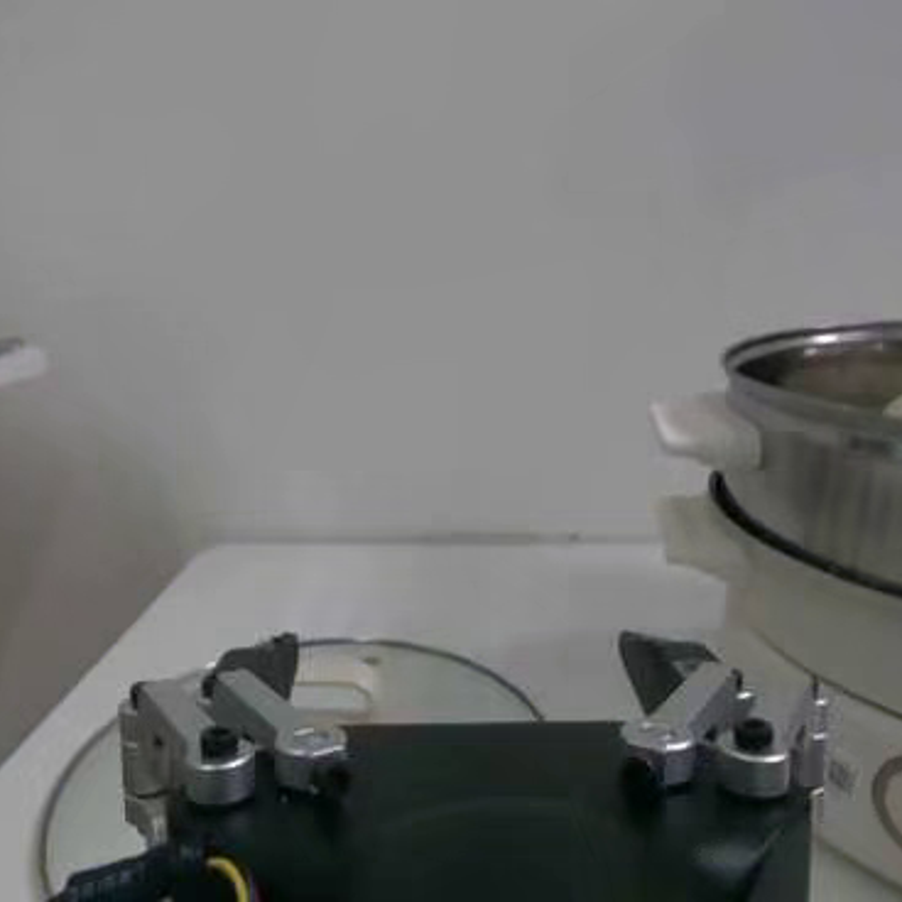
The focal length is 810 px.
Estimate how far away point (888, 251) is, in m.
0.65
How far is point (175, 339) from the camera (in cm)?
74.6
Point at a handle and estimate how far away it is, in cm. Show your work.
Pixel: (702, 432)
Edge pixels: (655, 431), (758, 431)
Apparent size = 758 - 655 = 103 px
True size ≈ 4.8 cm
Distance from the camera = focal length × true size / apparent size = 810 × 4.8 / 103 = 37.7 cm
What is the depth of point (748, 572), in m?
0.38
